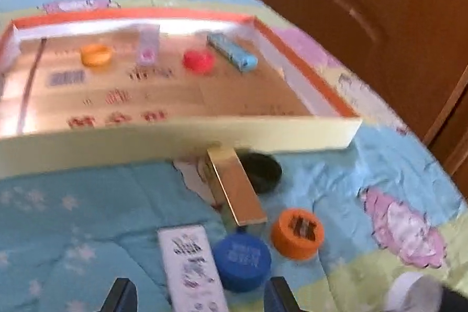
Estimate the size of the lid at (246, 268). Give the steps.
Real size ≈ 3.0 cm
Edges: (234, 233), (253, 289)
Apparent size = √((253 − 234)² + (289 − 233)²) = 59 px
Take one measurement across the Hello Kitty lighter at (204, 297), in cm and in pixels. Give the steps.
Real size ≈ 2.4 cm
Edges: (172, 305), (223, 293)
Apparent size = √((223 − 172)² + (305 − 293)²) = 52 px
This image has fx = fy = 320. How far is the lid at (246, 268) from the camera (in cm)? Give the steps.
Distance = focal length × real size ÷ apparent size = 320 × 3.0 ÷ 59 = 16.3 cm
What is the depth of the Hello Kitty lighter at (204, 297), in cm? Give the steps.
Distance = focal length × real size ÷ apparent size = 320 × 2.4 ÷ 52 = 14.8 cm
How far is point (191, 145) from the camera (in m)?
0.203
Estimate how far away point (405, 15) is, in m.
0.480
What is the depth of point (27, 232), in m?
0.157
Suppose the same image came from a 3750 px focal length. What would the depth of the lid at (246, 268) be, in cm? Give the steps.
Distance = focal length × real size ÷ apparent size = 3750 × 3.0 ÷ 59 = 190.7 cm
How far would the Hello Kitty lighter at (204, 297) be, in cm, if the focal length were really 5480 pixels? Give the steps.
Distance = focal length × real size ÷ apparent size = 5480 × 2.4 ÷ 52 = 252.9 cm
